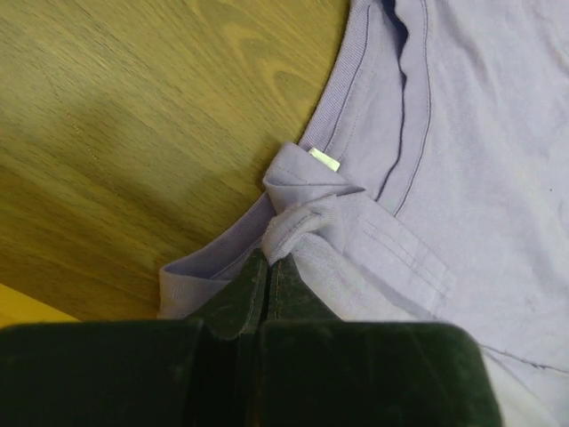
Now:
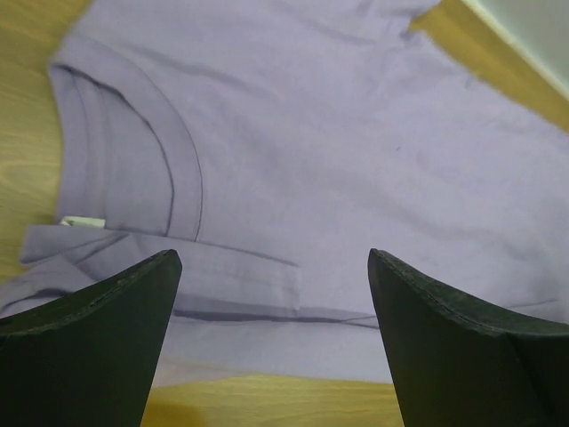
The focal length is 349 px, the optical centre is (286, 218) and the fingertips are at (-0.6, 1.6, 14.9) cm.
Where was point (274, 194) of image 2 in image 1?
[462, 195]
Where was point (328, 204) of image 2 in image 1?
[491, 222]
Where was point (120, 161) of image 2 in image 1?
[371, 107]
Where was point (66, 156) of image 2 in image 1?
[332, 81]
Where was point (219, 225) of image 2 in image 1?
[415, 208]
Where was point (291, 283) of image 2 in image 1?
[445, 289]
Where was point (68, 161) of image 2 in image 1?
[332, 88]
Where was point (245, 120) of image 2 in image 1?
[474, 112]
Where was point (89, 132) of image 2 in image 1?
[360, 64]
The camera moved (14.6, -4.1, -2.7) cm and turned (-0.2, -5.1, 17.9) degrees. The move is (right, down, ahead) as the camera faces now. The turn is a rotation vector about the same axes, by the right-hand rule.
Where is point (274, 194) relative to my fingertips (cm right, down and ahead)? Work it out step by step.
Same point in image 1: (462, 195)
Lens distortion: small
Corrected for the turn = (462, 195) rotated by (0.2, 5.1, -17.9) degrees = (486, 132)
Disparity in x = 486 - 274 = 212 px
Pixels from centre = 486 - 286 = 200 px
Depth = (focal length * move right - pixels from centre * move ahead) / disparity = (349 * 14.6 - 200 * (-2.7)) / 212 = (5095.4 - (-540)) / 212 = 5635.4 / 212 = 26.6 cm
Right of the camera = (x - centre x) * depth / focal length = (274 - 286) * 26.6 / 349 = -0.9 cm
Down from the camera = (y - centre y) * depth / focal length = (194 - 218) * 26.6 / 349 = -1.8 cm
From the fingertips = (right, down, depth) - fingertips = (-0.9, -1.8, 26.6) - (-0.6, 1.6, 14.9) = (-0.3, -3.4, 11.7) cm
Would closing now pinch that exact spot? no
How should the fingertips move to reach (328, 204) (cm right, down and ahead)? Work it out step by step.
Same point in image 1: (491, 222)
Lens distortion: small
Corrected for the turn = (491, 222) rotated by (0.2, 5.1, -17.9) degrees = (525, 149)
Disparity in x = 525 - 328 = 197 px
Pixels from centre = 525 - 286 = 239 px
Depth = (focal length * move right - pixels from centre * move ahead) / disparity = (349 * 14.6 - 239 * (-2.7)) / 197 = (5095.4 - (-645.3)) / 197 = 5740.7 / 197 = 29.1 cm
Right of the camera = (x - centre x) * depth / focal length = (328 - 286) * 29.1 / 349 = 3.5 cm
Down from the camera = (y - centre y) * depth / focal length = (204 - 218) * 29.1 / 349 = -1.2 cm
From the fingertips = (right, down, depth) - fingertips = (3.5, -1.2, 29.1) - (-0.6, 1.6, 14.9) = (4.1, -2.8, 14.2) cm
Would closing now pinch that exact spot? no
